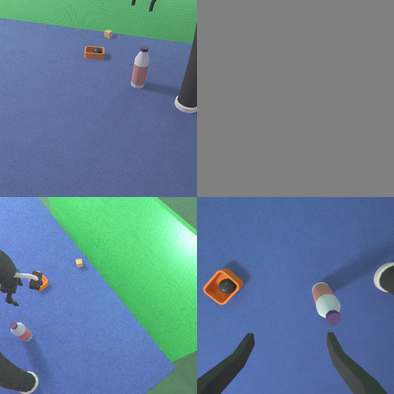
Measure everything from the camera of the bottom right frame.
larger camera distance the surface at (350,330) or the bottle at pixel (326,303) - The surface at (350,330)
depth reading for the surface at (277,317) - 46.7 centimeters
the surface at (300,308) range from camera - 45.2 centimeters
foreground pick, the ball at pixel (227,286) vs the surface at (382,369) - The ball at pixel (227,286)
